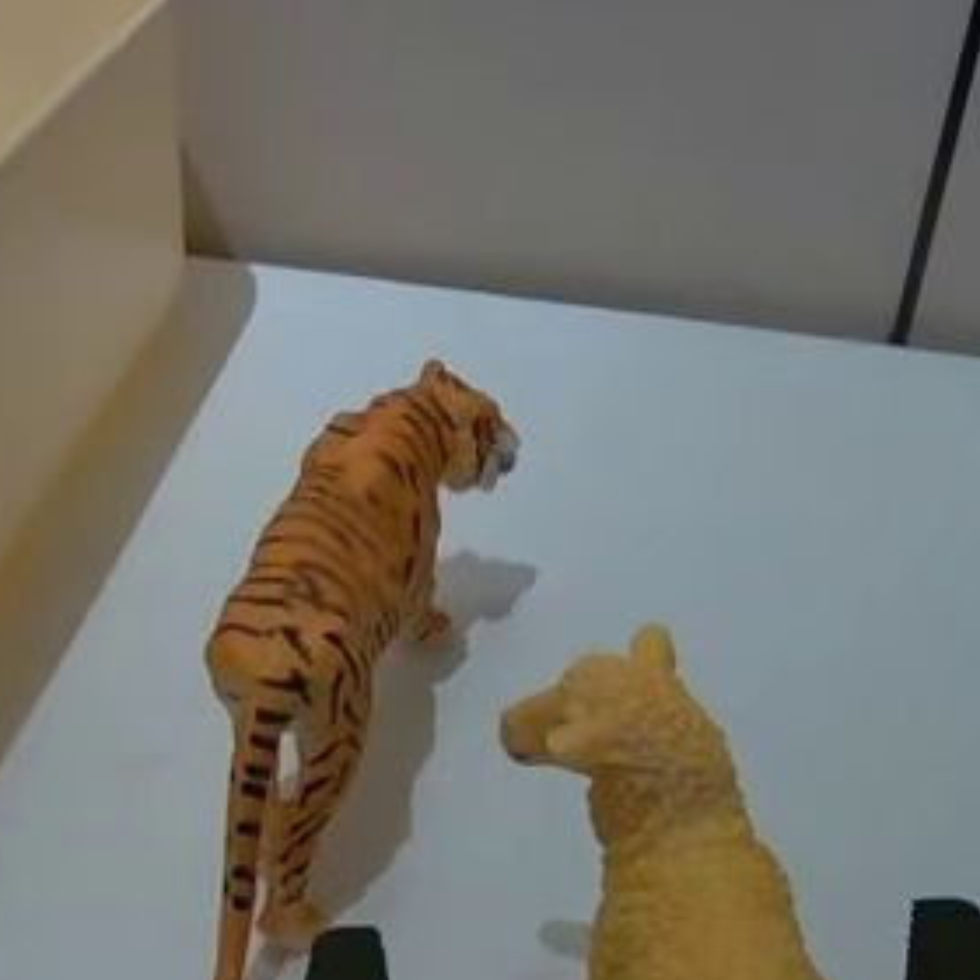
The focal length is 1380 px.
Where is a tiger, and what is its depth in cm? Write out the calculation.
Position in the image: (334, 582)
Endpoints: (207, 654), (370, 726)
Size in pixels = √((370 − 207)² + (726 − 654)²) = 178 px
Physical size ≈ 2.7 cm
Distance from the camera = focal length × physical size / size in pixels = 1380 × 2.7 / 178 = 20.9 cm
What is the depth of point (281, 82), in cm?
35.6
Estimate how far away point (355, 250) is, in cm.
38.5
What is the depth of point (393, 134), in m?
0.365
